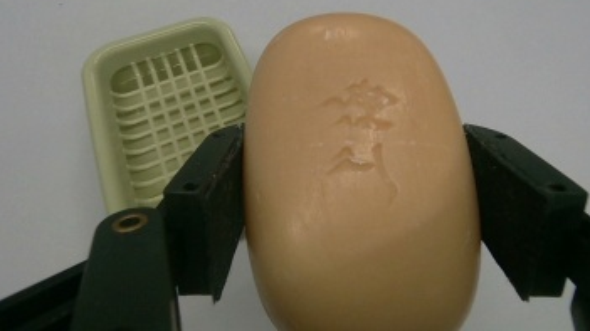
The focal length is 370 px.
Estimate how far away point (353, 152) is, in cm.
7.7
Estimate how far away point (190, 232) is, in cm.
6.8
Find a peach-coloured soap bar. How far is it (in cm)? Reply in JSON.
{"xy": [362, 200], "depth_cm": 7.3}
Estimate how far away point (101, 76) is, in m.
0.199
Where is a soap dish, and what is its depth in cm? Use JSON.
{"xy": [168, 76], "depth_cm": 21.5}
